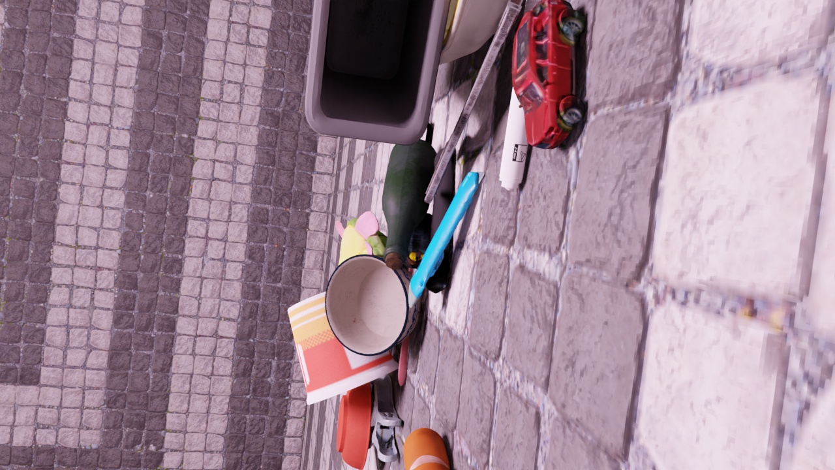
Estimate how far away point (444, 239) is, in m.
0.55
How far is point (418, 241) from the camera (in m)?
0.67
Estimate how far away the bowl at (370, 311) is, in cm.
70.4
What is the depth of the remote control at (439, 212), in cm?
61.7
